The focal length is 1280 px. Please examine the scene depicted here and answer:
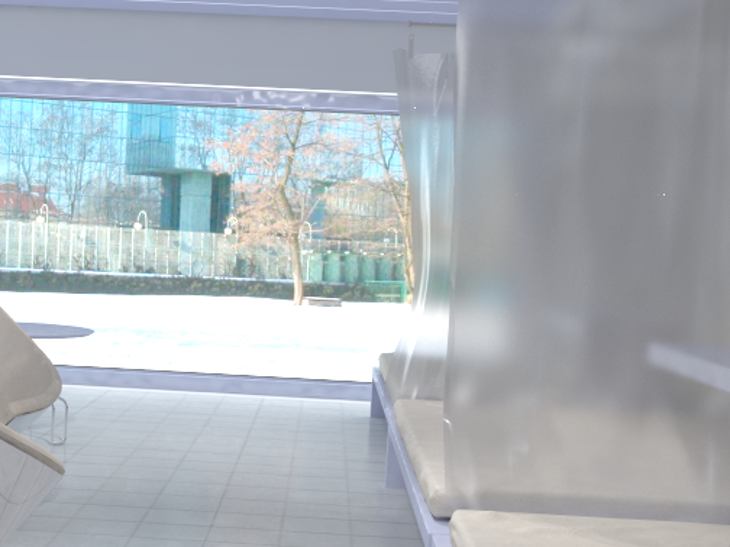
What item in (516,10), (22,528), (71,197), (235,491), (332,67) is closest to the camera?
(516,10)

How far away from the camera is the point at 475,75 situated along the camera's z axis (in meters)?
3.27

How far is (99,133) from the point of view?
9999 millimetres

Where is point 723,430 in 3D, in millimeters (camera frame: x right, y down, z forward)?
(908, 401, 3335)

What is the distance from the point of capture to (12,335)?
468 centimetres

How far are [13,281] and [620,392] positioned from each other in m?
7.54

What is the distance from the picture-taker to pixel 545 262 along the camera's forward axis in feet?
10.9

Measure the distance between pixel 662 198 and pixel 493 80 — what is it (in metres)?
0.52

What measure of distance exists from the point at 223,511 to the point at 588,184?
2.16 meters

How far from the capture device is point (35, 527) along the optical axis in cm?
434

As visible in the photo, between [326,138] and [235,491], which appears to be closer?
[235,491]

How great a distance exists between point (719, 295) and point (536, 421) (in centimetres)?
56

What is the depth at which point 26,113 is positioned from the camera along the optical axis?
998 centimetres

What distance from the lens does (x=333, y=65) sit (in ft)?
27.1

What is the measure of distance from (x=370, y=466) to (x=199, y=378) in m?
2.71

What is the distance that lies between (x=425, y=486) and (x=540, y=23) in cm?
131

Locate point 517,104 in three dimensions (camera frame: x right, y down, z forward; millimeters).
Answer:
(380, -422, 3275)

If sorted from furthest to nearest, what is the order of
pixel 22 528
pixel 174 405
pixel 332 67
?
pixel 332 67 → pixel 174 405 → pixel 22 528

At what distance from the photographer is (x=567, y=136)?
130 inches

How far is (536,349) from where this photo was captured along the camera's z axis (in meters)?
3.32

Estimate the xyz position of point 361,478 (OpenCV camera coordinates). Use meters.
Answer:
(-0.02, 0.91, 5.67)

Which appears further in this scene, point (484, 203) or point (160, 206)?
point (160, 206)

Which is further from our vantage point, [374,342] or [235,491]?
[374,342]
